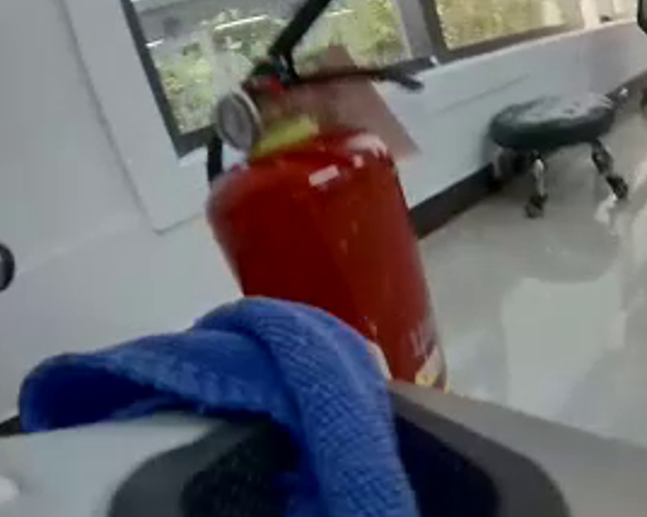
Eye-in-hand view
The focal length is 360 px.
estimated depth of pixel (464, 51) = 120.2 cm
farther from camera (pixel (479, 170) vs pixel (643, 356)) = Pixel (479, 170)
shallower of pixel (580, 49) and pixel (76, 37) = Pixel (76, 37)
front-most of pixel (372, 59), pixel (561, 279) = Pixel (561, 279)
estimated 3D distance, pixel (479, 170) to pixel (76, 37) = 101.0 cm
pixel (580, 49) ↔ pixel (561, 279) distance = 112.3 cm
est. distance pixel (643, 356) to pixel (464, 51) = 123.5 cm
